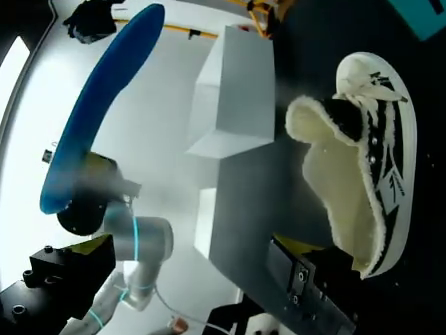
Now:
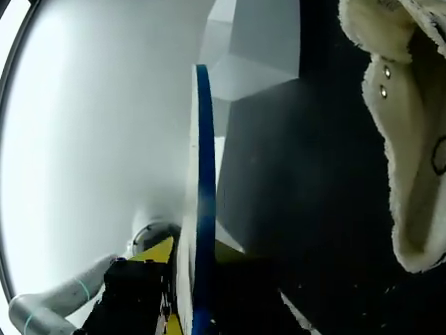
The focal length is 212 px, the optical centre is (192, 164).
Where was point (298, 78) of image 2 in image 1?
[273, 141]
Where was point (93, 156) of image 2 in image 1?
hidden
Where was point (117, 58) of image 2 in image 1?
[112, 113]
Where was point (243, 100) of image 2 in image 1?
[229, 158]
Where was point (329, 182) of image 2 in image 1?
[298, 225]
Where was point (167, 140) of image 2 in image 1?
[161, 192]
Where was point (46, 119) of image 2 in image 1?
[44, 168]
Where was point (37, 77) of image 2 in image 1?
[35, 126]
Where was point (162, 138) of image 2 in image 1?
[156, 191]
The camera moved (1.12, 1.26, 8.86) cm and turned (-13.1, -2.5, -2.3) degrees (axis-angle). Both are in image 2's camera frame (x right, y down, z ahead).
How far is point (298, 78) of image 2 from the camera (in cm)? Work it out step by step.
Same point in image 1: (273, 141)
Lens distortion: too large to triangulate
Estimated depth ≈ 32.9 cm
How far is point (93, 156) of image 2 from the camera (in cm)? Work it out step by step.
Same point in image 1: hidden, so can't triangulate
Estimated depth ≈ 150.4 cm
